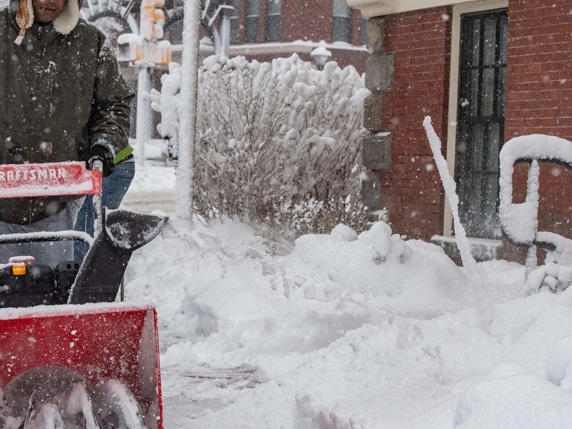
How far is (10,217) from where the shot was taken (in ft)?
14.0

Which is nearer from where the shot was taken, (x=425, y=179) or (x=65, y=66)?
(x=65, y=66)

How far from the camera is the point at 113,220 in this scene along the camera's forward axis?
352cm

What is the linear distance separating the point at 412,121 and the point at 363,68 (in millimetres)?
25409

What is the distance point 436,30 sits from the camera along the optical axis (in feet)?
31.1

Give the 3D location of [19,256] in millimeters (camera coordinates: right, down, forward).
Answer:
(-1170, 187, 3808)

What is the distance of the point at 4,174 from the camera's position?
3683 mm

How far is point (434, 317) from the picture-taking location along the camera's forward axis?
6.70 metres

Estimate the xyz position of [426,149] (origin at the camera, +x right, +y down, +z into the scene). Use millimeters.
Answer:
(1490, -694, 9537)

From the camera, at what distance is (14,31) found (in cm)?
424

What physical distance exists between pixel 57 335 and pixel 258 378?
1946mm

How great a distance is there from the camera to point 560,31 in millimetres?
8277

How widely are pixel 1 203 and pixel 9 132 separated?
350 millimetres

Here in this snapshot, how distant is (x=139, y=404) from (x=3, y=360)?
1.97ft

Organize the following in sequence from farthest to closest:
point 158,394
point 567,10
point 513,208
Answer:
point 567,10
point 513,208
point 158,394

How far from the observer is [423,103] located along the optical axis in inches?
379

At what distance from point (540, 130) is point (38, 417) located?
6183 mm

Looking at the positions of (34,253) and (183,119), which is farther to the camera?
(183,119)

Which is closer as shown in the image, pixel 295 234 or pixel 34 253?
pixel 34 253

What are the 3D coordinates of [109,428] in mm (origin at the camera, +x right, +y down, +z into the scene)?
(-699, 849, 3467)

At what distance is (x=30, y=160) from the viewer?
4.26m

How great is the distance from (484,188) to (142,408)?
250 inches

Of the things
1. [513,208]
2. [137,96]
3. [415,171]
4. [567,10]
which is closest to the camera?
[513,208]
